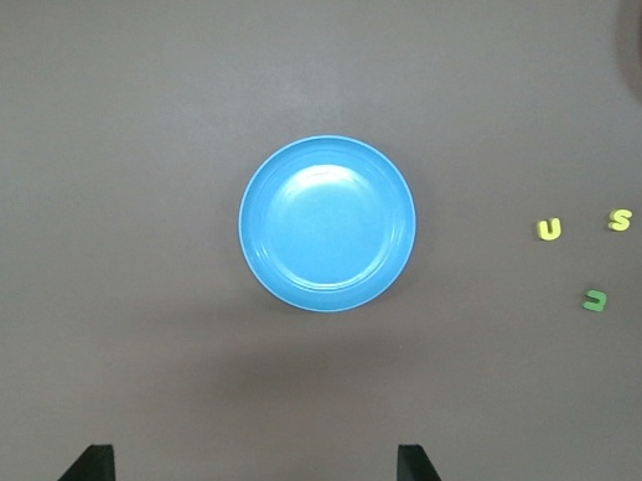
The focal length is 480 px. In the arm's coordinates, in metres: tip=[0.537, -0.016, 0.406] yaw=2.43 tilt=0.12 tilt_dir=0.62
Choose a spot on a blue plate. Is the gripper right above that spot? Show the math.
Blue plate: pixel (326, 211)
Going straight down, the gripper lands at: (288, 256)
Error right in the picture ≈ 0.044 m
Error up in the picture ≈ 0.051 m
Picture right, in the arm's axes = (cos(yaw), sin(yaw)) = (cos(2.43), sin(2.43)) = (-0.757, 0.653)
Picture up, in the arm's axes = (-sin(yaw), cos(yaw)) = (-0.653, -0.757)
Move = error right × picture right + error up × picture up = 0.044 × (-0.757, 0.653) + 0.051 × (-0.653, -0.757) = (-0.067, -0.010) m
Target = tip + move = (0.537, -0.016) + (-0.067, -0.010) = (0.470, -0.026) m
Distance to move = √((-0.067)² + (-0.010)²) = 0.068 m
Lined up (within 0.02 m)? 0.068 ≥ 0.02, so no
